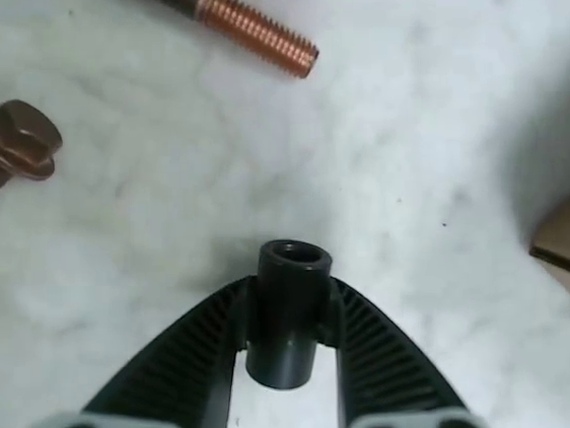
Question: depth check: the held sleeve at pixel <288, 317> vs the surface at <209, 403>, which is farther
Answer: held sleeve at pixel <288, 317>

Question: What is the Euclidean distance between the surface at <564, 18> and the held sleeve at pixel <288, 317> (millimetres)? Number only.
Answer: 102

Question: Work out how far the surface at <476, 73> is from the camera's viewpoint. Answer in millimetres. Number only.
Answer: 115

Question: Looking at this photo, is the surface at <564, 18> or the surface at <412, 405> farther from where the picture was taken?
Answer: surface at <564, 18>

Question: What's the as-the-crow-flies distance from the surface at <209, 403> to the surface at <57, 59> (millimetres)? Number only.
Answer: 85

